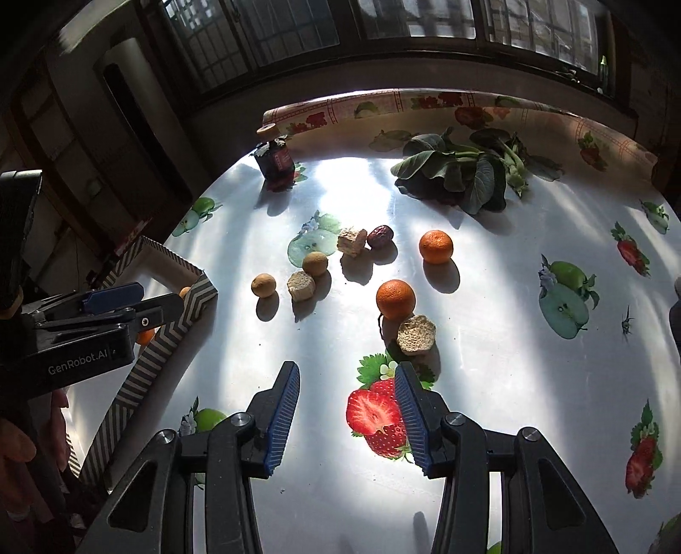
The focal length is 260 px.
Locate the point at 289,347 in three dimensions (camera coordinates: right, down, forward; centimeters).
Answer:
(-4.6, 3.9, 22.4)

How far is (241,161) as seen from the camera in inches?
17.57

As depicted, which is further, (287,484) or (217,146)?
(217,146)

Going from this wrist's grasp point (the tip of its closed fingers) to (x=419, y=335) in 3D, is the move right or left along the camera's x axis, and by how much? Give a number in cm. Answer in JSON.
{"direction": "right", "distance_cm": 5.5}

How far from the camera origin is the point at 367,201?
30.6cm

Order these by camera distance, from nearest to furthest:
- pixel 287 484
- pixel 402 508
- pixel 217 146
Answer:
pixel 402 508
pixel 287 484
pixel 217 146

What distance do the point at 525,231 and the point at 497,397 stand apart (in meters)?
0.18

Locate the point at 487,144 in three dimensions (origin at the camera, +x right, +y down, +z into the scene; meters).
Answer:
(0.233, -0.255, 0.319)

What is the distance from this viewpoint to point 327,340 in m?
0.22

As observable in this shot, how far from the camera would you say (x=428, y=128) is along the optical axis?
15.31 inches

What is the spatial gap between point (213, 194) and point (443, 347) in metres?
0.44

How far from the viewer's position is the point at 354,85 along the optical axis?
3.097 feet

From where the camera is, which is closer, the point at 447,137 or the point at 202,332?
the point at 202,332

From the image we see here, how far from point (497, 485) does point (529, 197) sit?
32.0 centimetres

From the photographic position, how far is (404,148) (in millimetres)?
352

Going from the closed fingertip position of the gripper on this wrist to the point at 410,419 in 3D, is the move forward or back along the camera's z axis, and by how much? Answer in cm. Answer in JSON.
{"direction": "back", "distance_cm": 3.9}

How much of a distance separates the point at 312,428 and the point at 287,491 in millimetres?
56

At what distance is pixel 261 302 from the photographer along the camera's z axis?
25.9 cm

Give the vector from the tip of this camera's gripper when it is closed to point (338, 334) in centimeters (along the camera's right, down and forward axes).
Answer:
(-0.5, -1.0, 9.0)

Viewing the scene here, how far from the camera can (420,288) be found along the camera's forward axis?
0.732 feet

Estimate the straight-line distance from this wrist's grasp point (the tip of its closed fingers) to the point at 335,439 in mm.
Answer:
77

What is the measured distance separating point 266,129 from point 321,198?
0.16m

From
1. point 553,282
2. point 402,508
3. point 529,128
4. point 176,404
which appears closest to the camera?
point 402,508

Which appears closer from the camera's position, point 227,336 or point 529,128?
point 227,336

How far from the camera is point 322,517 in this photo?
5.53 inches

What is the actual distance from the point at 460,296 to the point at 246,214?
313 millimetres

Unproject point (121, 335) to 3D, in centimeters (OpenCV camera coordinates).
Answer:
(-10.4, 1.5, 9.0)
